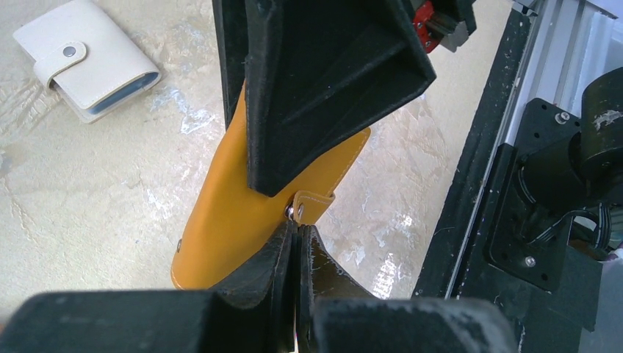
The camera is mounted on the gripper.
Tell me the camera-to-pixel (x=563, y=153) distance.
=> Around 267 mm
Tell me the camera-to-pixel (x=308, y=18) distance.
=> Around 90 mm
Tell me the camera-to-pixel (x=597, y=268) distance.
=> Around 299 mm
